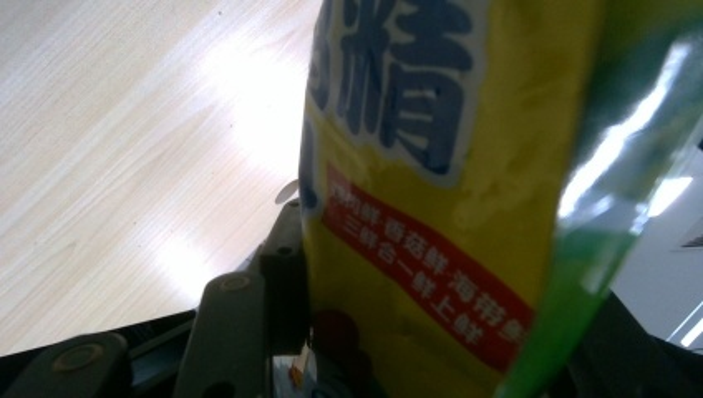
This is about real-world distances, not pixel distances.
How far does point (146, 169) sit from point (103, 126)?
0.127 feet

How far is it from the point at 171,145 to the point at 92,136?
0.151 feet

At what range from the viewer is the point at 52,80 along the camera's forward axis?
0.184 meters

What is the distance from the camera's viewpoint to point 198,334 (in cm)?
6.2

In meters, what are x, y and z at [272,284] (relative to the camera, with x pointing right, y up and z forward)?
(-0.018, -0.020, 0.083)

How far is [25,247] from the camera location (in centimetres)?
23.2

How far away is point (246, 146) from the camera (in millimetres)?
284

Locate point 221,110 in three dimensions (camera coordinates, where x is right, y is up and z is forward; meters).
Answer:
(-0.093, 0.064, 0.259)

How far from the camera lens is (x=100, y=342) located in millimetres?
62

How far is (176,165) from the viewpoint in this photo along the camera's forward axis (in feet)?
0.855

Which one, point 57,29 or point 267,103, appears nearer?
point 57,29

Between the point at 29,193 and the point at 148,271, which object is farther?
the point at 148,271

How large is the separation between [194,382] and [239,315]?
0.049 ft

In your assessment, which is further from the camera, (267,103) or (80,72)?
(267,103)

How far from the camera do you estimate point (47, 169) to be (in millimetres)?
216

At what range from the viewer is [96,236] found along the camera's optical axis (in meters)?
0.254

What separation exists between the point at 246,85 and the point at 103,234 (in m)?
0.147
